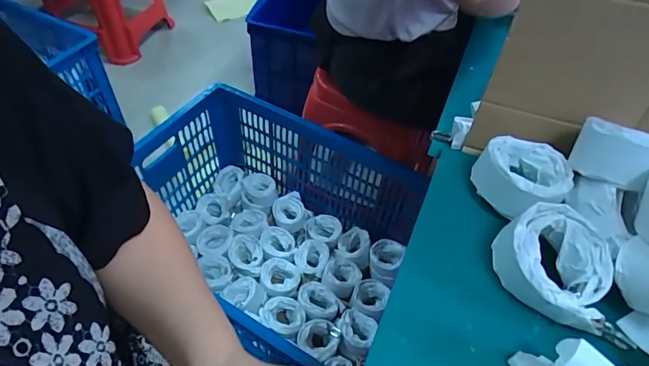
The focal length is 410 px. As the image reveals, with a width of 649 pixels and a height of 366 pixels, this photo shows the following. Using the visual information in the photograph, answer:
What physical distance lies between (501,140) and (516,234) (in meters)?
0.13

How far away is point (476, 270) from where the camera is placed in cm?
42.5

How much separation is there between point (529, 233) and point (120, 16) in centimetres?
203.2

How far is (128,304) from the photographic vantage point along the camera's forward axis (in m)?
0.32

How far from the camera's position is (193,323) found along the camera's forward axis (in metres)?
0.28

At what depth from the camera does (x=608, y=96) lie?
441 mm

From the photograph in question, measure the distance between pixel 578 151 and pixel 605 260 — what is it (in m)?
0.12

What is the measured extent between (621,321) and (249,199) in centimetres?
96.7

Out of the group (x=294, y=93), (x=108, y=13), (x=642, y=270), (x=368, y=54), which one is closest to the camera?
(x=642, y=270)

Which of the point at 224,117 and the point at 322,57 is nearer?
the point at 224,117

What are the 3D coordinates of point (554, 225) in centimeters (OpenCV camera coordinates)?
(22.0, 4.0, 39.5)

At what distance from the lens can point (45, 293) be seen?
0.20 meters

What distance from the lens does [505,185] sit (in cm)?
43.5

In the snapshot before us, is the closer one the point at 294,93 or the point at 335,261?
the point at 335,261

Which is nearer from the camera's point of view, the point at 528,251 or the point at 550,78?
the point at 528,251

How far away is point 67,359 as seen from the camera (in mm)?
210

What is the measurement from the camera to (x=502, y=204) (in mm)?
444

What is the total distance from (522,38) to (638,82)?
13.6 cm

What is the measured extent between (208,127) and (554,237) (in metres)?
0.94

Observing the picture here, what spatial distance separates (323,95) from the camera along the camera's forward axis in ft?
3.36

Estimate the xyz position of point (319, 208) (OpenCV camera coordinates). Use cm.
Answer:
(-1.5, 7.8, 124.5)

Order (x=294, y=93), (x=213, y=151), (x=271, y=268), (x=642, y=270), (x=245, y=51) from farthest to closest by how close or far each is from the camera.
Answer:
(x=245, y=51) > (x=294, y=93) > (x=213, y=151) > (x=271, y=268) > (x=642, y=270)

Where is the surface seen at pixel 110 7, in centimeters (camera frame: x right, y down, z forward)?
(-96.3, -78.9, 185.2)
